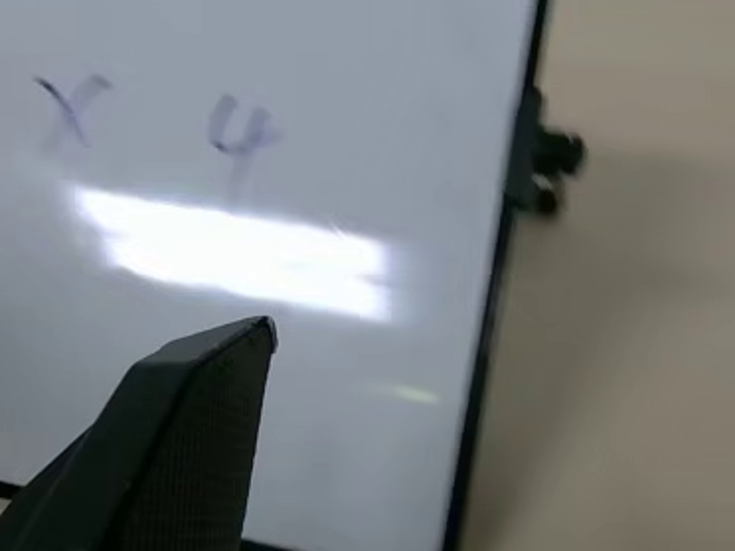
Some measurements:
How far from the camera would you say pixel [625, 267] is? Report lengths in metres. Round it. 0.27 m.
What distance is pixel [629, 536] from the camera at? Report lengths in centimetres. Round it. 21 cm.
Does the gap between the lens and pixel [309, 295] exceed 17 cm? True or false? True.
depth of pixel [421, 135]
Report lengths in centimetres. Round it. 23 cm.
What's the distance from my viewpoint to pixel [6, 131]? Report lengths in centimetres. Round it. 27 cm.
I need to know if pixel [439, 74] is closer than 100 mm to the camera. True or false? False.
